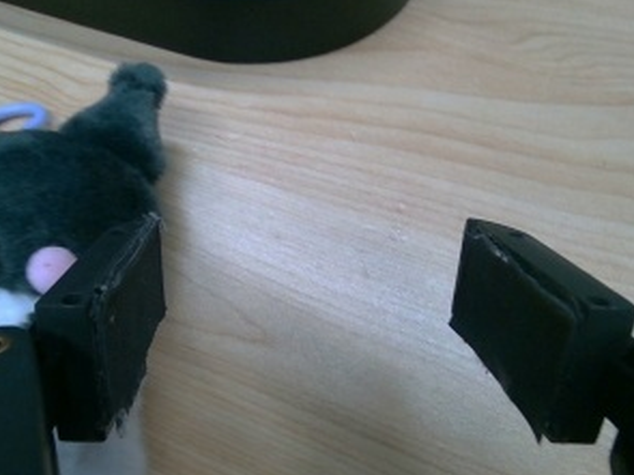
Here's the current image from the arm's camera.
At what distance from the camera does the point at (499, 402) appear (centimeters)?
Roughly 12.9 centimeters.

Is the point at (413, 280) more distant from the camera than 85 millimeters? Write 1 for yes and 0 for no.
1

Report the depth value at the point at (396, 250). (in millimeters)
The point at (396, 250) sits about 149 millimeters away.

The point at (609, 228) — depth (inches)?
About 6.2 inches.

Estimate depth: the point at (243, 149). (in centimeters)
I'd estimate 16.5 centimeters.

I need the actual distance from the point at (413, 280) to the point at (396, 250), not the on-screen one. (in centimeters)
I'd say 1.1 centimeters.

